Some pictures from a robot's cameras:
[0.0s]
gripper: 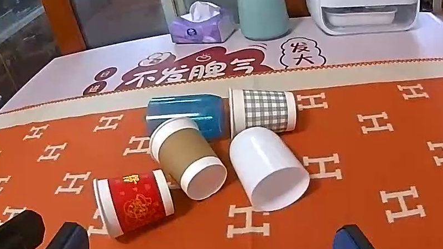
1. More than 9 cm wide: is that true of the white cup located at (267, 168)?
no
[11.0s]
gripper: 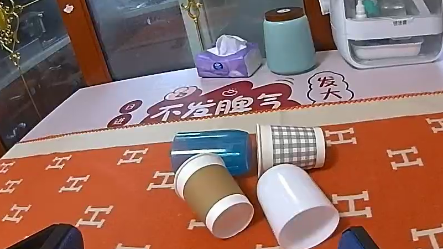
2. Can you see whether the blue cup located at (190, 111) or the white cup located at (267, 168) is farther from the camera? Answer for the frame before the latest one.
the blue cup
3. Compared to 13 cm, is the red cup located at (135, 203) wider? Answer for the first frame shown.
no
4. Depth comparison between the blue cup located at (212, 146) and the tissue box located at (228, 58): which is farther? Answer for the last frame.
the tissue box
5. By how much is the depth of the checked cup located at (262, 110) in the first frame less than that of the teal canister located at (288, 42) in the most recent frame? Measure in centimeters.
28 cm
